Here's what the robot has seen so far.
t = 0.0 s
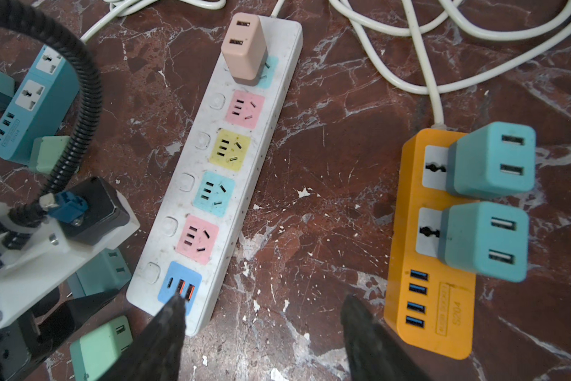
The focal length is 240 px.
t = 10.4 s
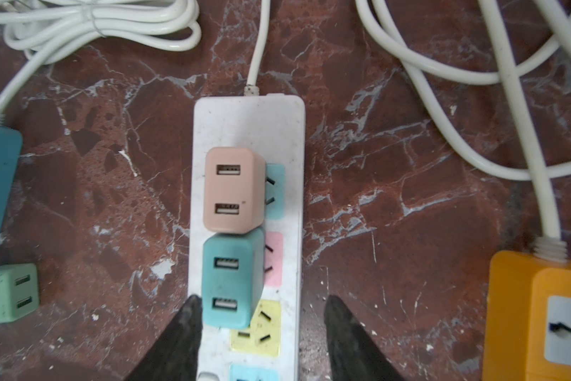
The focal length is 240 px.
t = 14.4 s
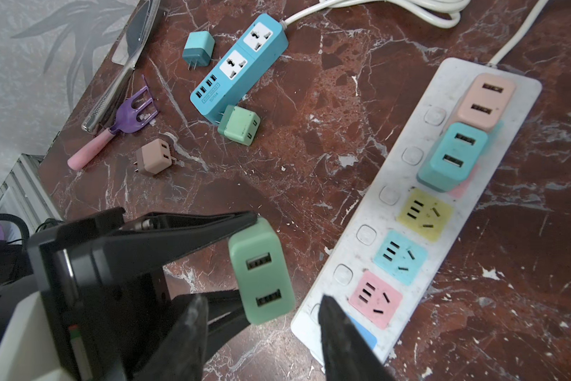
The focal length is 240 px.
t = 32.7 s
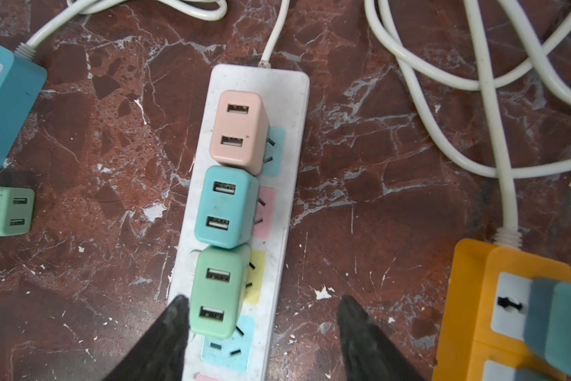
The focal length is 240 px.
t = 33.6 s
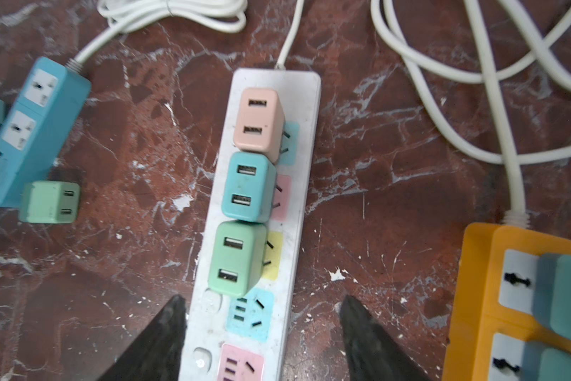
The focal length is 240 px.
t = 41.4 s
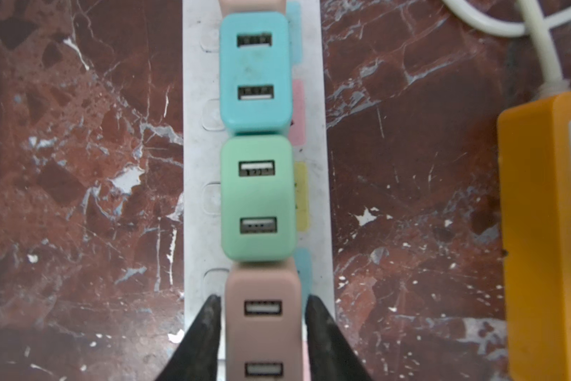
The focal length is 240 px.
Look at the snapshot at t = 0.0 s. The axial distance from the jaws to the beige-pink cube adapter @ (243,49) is 163 millimeters.
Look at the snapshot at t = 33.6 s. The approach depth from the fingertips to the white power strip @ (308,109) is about 136 millimeters.
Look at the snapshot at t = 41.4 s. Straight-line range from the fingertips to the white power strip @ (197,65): 119 millimeters.
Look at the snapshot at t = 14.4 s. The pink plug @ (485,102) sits 215 millimeters from the gripper's fingertips.
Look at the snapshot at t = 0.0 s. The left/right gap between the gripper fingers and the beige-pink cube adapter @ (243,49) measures 11 millimeters left.
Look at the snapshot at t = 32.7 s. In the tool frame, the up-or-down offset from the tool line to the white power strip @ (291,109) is 44 millimeters up.
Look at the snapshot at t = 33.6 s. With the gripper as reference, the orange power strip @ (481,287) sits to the right.
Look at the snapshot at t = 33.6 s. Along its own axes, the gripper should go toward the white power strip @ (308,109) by 43 millimeters right and 39 millimeters up.
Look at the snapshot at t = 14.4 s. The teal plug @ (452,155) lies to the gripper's right.
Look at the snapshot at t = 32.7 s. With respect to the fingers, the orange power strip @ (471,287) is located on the right.
